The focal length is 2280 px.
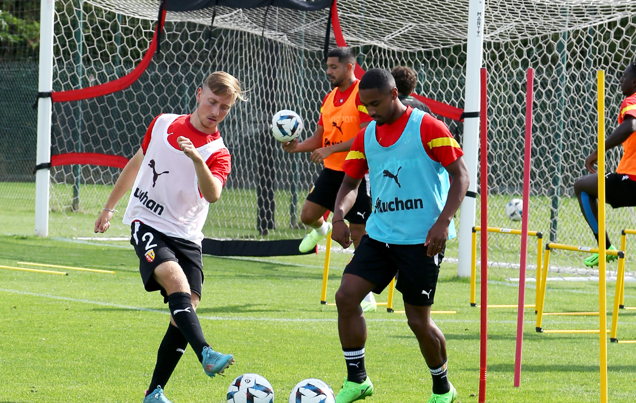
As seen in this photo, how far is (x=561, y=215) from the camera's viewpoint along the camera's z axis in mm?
31127

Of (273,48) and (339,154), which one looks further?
(273,48)

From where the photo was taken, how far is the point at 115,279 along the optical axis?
2314 cm

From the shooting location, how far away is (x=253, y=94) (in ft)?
104

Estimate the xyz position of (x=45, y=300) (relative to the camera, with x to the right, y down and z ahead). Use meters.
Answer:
(-2.34, 0.85, 19.52)

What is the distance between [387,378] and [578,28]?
15838 mm

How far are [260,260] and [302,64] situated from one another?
4.74 metres

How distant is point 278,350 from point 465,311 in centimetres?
516

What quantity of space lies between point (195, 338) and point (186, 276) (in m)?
0.92

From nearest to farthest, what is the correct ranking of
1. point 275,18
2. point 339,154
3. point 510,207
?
point 339,154 → point 275,18 → point 510,207

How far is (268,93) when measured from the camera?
103 feet

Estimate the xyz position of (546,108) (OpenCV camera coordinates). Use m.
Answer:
(3.26, -1.32, 32.63)

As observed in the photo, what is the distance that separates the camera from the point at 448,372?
14.5 meters

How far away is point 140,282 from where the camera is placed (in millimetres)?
22506

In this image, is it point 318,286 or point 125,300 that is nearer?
point 125,300

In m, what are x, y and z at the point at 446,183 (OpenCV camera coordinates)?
(0.67, -0.09, 11.90)

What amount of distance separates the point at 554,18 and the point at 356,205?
10056mm

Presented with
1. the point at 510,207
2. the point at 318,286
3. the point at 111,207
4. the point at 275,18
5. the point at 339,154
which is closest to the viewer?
the point at 111,207

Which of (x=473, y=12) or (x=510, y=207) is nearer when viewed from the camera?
(x=473, y=12)

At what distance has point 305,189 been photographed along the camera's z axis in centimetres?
3442

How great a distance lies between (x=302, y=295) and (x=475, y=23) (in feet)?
13.6

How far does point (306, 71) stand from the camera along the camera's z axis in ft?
113

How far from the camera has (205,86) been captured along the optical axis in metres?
12.0
